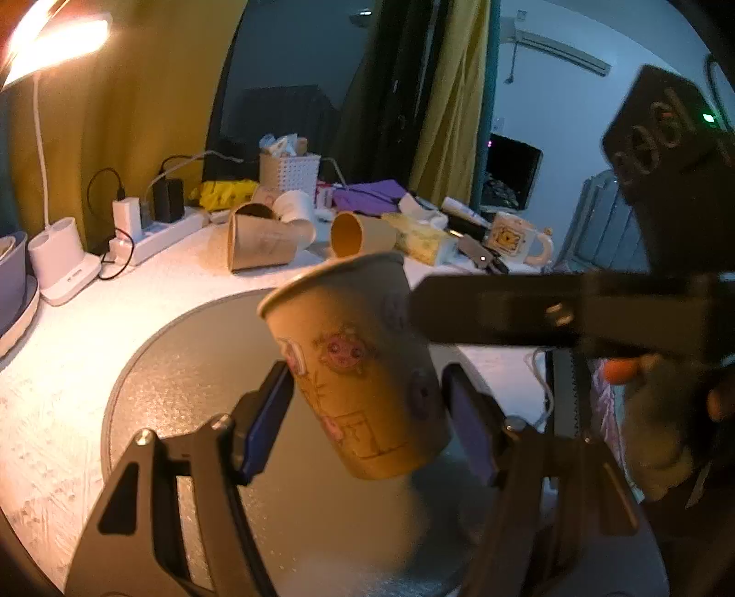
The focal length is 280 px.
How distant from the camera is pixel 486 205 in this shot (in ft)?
4.146

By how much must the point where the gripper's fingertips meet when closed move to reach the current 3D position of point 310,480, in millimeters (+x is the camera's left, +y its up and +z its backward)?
(33, -72, -8)

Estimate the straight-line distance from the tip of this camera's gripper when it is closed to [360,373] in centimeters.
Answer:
4.2

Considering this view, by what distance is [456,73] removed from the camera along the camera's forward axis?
85.9 cm

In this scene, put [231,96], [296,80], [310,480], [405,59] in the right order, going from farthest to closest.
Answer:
[405,59] > [296,80] > [231,96] > [310,480]

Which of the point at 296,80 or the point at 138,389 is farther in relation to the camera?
the point at 296,80

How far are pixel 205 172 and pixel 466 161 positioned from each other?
1.049m

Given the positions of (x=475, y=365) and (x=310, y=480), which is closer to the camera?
(x=310, y=480)

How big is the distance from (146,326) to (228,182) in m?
0.322

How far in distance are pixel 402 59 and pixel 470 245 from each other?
3.282 ft

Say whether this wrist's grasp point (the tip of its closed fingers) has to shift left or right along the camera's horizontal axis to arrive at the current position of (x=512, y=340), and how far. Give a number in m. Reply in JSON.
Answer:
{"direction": "right", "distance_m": 0.035}

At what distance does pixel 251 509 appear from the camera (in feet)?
0.371

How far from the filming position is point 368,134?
1075mm

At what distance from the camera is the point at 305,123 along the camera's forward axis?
858 millimetres

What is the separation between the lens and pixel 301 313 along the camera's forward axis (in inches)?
3.60

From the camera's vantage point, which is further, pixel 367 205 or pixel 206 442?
pixel 367 205

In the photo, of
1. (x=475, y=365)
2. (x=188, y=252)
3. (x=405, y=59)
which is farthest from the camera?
(x=405, y=59)

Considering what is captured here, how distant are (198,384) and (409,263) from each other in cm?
33.1

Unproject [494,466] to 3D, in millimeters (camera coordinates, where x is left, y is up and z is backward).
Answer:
(-35, -46, -61)

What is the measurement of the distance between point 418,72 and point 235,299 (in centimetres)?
121.0

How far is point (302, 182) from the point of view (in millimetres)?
516

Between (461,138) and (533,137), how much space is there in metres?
1.036

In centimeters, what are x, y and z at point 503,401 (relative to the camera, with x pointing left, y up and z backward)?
(-12.4, -9.3, -22.1)

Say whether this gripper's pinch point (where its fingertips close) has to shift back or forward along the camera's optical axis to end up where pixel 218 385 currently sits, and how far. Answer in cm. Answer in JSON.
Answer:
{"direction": "forward", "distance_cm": 4.9}

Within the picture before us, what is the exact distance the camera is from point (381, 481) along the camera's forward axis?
145 mm

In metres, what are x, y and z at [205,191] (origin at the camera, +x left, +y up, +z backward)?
(0.283, 0.187, -0.411)

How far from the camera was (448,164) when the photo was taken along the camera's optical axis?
1.061 metres
